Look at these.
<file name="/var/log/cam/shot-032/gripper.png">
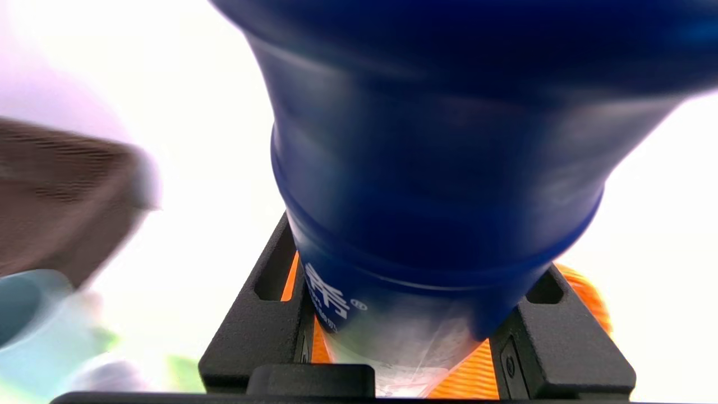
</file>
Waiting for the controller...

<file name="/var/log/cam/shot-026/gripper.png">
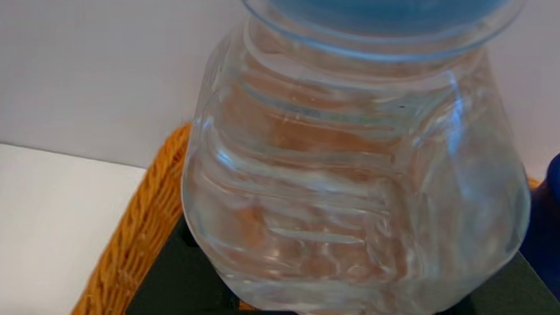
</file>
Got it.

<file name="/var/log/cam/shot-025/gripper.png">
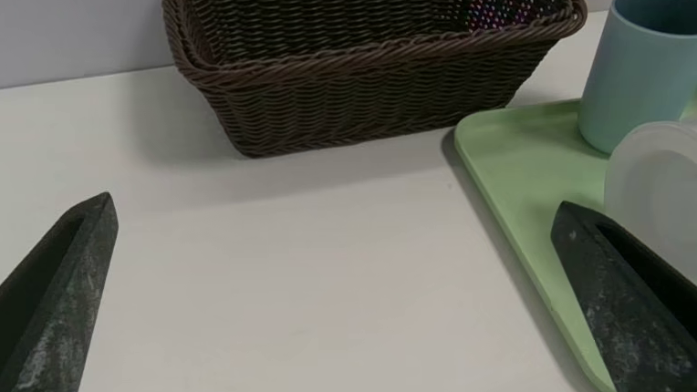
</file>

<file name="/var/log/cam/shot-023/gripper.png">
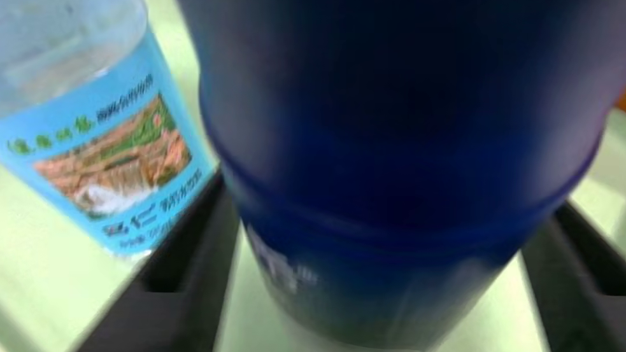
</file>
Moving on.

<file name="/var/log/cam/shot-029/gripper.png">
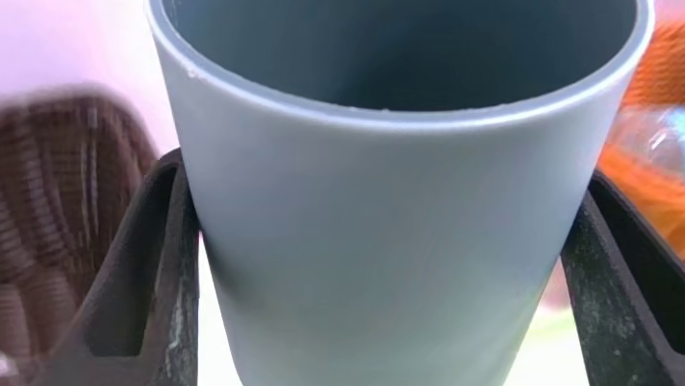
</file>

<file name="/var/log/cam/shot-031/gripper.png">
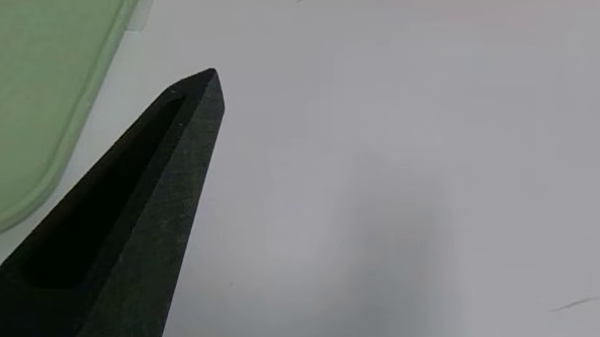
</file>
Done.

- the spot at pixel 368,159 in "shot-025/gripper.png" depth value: 471 millimeters
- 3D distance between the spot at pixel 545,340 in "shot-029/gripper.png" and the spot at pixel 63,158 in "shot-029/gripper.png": 270 millimeters
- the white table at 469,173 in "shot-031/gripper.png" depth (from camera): 269 millimeters
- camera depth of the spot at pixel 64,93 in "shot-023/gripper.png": 105 millimeters
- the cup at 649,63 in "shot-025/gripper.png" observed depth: 410 millimeters
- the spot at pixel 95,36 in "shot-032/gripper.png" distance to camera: 328 millimeters
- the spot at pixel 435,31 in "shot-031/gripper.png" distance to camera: 307 millimeters
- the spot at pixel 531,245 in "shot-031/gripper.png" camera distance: 255 millimeters
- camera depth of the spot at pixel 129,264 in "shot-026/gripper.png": 220 millimeters
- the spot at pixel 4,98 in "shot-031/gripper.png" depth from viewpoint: 265 millimeters
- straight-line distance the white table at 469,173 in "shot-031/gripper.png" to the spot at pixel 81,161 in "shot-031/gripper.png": 151 millimeters
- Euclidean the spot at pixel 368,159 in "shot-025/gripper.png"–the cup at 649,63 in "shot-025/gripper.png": 199 millimeters
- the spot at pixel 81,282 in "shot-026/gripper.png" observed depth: 291 millimeters
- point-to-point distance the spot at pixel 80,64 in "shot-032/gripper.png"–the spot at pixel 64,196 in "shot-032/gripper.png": 216 millimeters
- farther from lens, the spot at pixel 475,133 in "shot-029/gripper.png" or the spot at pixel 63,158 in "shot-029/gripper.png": the spot at pixel 63,158 in "shot-029/gripper.png"
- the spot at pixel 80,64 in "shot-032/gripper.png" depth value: 354 millimeters
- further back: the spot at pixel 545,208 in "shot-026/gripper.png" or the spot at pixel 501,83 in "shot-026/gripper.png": the spot at pixel 501,83 in "shot-026/gripper.png"
